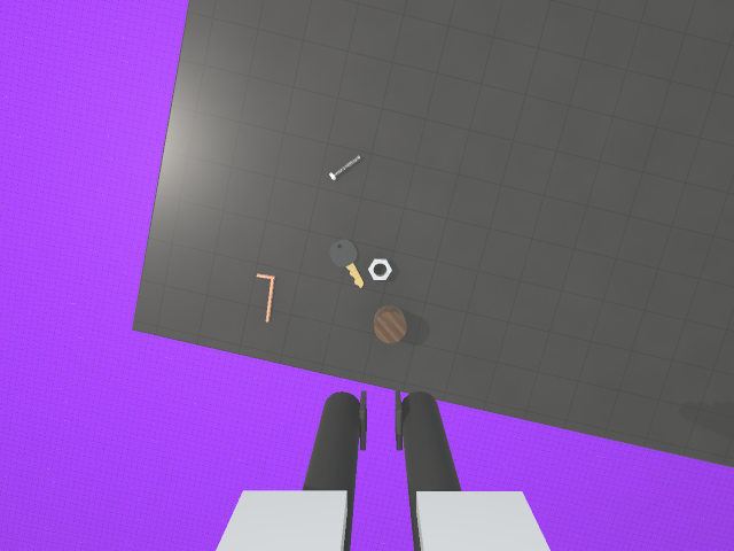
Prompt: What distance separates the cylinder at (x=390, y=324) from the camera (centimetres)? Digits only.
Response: 42.7

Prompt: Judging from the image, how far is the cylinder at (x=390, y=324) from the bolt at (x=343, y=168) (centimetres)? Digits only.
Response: 15.0

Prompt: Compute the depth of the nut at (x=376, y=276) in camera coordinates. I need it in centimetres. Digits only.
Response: 44.0

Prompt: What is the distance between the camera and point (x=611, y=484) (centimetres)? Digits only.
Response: 143.7

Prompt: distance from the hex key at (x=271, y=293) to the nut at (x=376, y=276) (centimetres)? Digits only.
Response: 10.3

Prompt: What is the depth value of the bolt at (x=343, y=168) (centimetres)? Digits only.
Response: 43.3

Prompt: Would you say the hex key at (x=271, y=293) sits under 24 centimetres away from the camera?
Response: No

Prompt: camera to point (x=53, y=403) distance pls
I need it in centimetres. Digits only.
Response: 141.6

